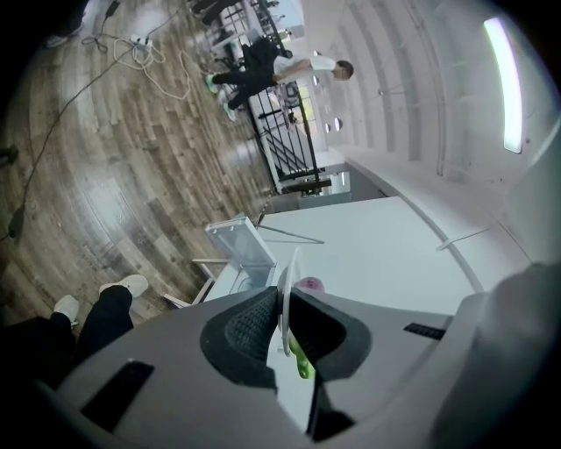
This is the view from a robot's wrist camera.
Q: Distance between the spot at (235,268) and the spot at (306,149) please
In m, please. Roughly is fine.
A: 2.8 meters.
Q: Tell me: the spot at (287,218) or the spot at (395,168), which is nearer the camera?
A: The spot at (287,218).
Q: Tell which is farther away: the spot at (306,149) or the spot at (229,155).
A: The spot at (306,149).
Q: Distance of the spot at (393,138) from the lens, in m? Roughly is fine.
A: 2.8 meters.
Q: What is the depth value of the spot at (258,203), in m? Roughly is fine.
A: 2.0 meters.
